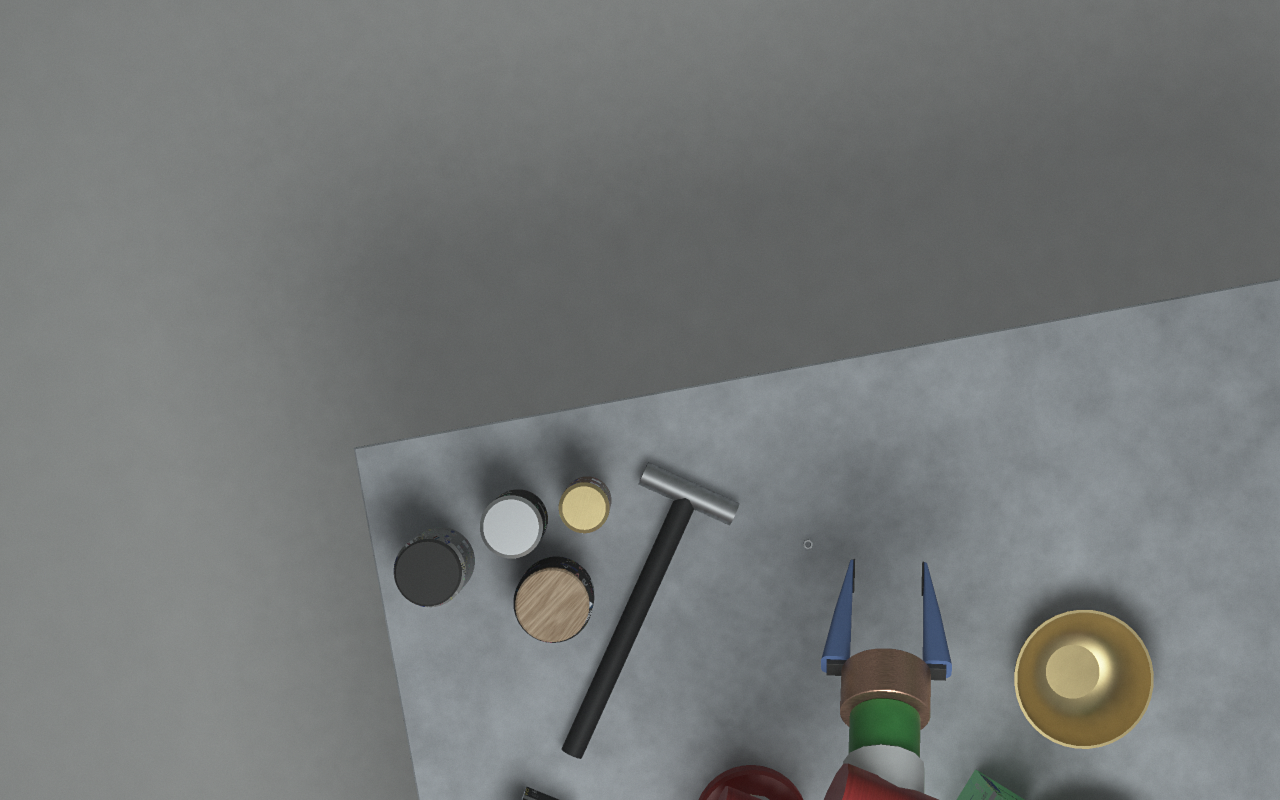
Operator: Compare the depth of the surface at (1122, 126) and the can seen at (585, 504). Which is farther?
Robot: the surface at (1122, 126)
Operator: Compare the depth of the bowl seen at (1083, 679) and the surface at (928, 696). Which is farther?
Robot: the bowl seen at (1083, 679)
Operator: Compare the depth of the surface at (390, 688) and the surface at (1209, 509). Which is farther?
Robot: the surface at (390, 688)
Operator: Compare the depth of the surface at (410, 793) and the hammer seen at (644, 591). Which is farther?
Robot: the surface at (410, 793)
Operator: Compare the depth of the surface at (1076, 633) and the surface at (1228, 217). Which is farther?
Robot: the surface at (1228, 217)
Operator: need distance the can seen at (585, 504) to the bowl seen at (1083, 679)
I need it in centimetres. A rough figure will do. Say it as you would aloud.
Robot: sixty centimetres
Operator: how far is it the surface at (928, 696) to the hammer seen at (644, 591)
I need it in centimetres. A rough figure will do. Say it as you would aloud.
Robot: forty-two centimetres
